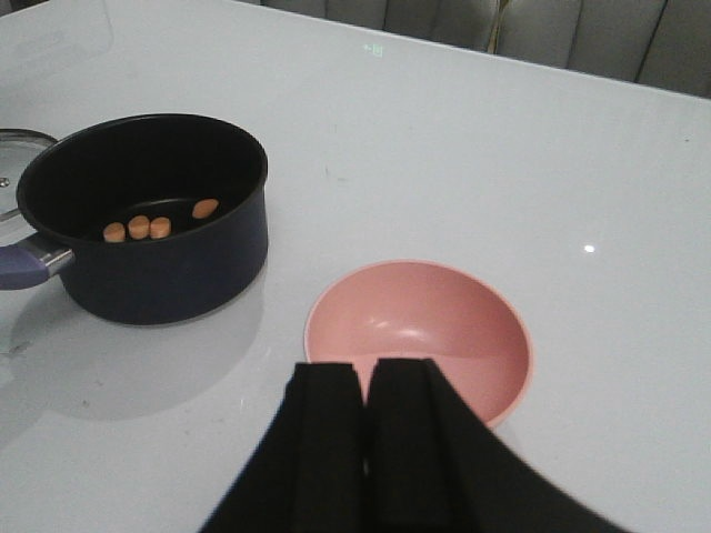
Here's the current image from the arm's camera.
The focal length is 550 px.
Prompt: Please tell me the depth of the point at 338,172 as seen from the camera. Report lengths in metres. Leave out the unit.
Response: 0.563

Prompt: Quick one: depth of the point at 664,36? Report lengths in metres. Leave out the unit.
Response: 0.952

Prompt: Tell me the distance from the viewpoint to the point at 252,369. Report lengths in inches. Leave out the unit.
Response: 14.7

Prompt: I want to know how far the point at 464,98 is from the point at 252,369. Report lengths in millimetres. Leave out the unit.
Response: 480

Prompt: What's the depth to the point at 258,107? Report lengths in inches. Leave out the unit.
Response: 26.3

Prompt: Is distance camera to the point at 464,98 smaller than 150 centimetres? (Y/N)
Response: Y

